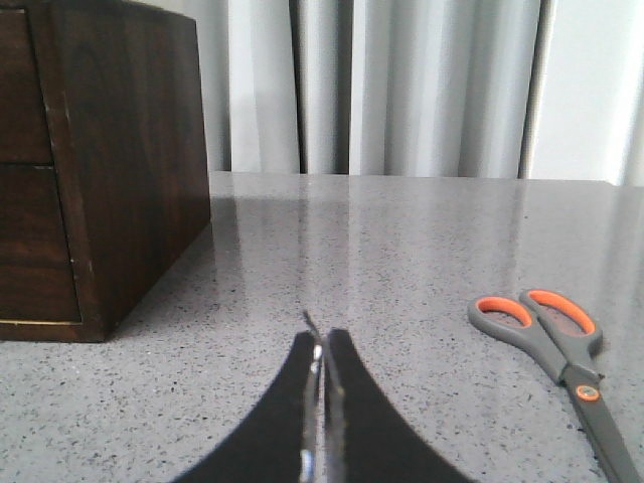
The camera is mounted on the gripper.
camera depth of the surface at column 289, row 462 (cm) ... 6.6
closer one (the surface at column 314, row 383, the curtain at column 401, row 92) ... surface at column 314, row 383
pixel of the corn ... Not in view
scissors visible ... Yes
